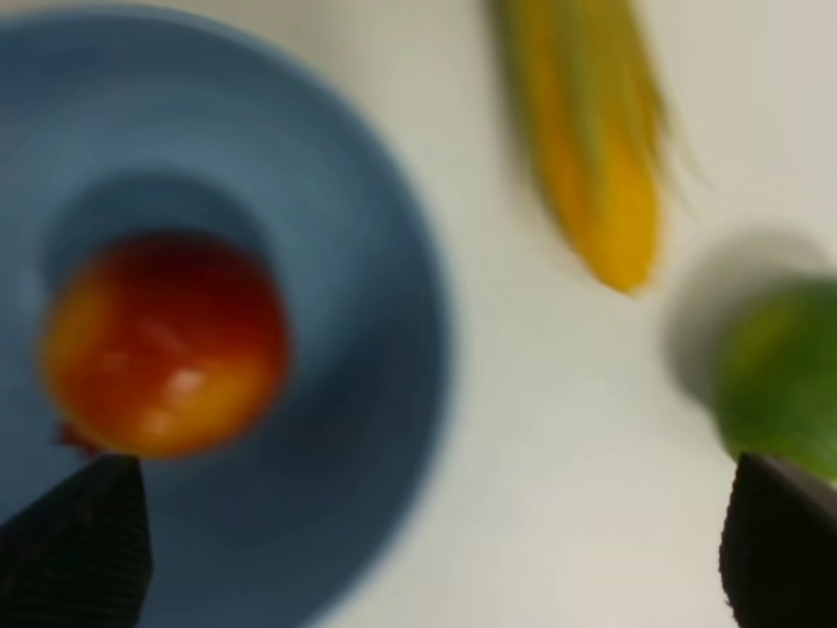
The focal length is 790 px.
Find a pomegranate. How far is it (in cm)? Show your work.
Pixel: (164, 343)
Endpoints: (166, 238), (166, 457)
Size in pixels = 457 - 238 = 219 px
Physical size ≈ 6.8 cm
Depth = focal length × physical size / size in pixels = 790 × 6.8 / 219 = 24.5 cm
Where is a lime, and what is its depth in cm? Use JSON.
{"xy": [790, 380], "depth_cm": 27.5}
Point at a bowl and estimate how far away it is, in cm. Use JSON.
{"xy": [394, 262], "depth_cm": 26.5}
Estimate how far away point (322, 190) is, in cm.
27.8
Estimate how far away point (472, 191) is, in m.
0.315
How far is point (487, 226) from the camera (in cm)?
31.7
